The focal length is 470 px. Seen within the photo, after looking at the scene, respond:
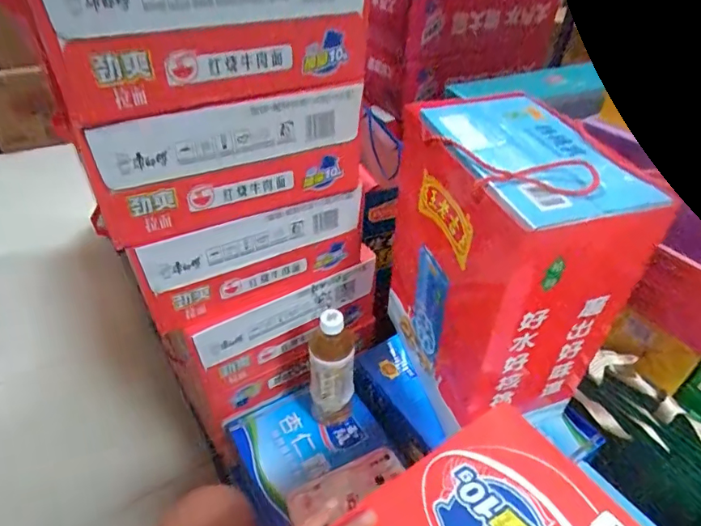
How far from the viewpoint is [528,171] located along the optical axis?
450 mm

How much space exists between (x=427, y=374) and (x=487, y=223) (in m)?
0.30

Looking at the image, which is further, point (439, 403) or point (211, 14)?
point (439, 403)

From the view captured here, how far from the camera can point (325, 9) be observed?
1.632ft

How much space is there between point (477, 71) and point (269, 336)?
71.3 centimetres

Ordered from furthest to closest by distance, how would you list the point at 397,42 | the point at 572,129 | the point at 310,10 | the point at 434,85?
1. the point at 434,85
2. the point at 397,42
3. the point at 572,129
4. the point at 310,10

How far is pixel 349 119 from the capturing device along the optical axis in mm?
552

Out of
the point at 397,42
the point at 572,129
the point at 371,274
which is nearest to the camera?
the point at 572,129

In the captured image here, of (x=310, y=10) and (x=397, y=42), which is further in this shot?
(x=397, y=42)

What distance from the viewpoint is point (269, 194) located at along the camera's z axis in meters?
0.56

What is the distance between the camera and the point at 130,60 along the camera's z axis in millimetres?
402

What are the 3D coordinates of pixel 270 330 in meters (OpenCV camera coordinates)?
(-0.114, 0.097, 0.678)

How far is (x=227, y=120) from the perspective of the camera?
0.48 m

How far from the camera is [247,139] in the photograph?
506 millimetres

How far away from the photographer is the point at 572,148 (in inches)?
19.74

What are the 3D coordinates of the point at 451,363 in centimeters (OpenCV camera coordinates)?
(13.4, 13.4, 62.8)

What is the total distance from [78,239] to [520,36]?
1.45m

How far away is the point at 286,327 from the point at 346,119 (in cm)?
31.1

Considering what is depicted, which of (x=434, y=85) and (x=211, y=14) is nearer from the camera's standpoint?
(x=211, y=14)

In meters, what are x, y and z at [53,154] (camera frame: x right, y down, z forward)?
(-0.873, -0.320, 1.390)

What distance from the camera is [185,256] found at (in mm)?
546

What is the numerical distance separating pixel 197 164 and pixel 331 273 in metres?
0.27

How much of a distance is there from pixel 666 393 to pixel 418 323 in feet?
1.13
